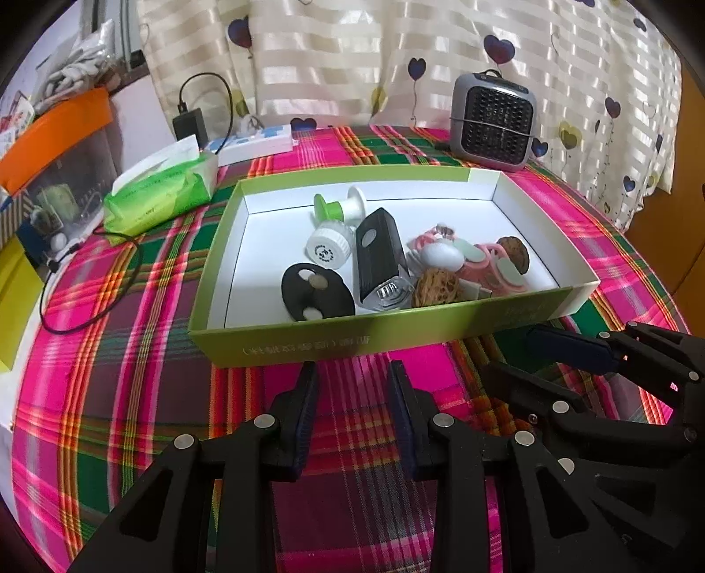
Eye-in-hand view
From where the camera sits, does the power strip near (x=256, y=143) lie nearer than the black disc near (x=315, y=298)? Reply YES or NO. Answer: NO
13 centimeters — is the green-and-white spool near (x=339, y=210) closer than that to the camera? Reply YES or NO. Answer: NO
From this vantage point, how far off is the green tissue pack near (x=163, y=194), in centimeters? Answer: 21.0 centimeters
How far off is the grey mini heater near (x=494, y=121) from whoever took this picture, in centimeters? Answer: 26.0 centimeters
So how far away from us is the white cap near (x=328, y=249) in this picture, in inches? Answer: 6.3 inches
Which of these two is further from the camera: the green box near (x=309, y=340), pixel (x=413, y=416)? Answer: the green box near (x=309, y=340)
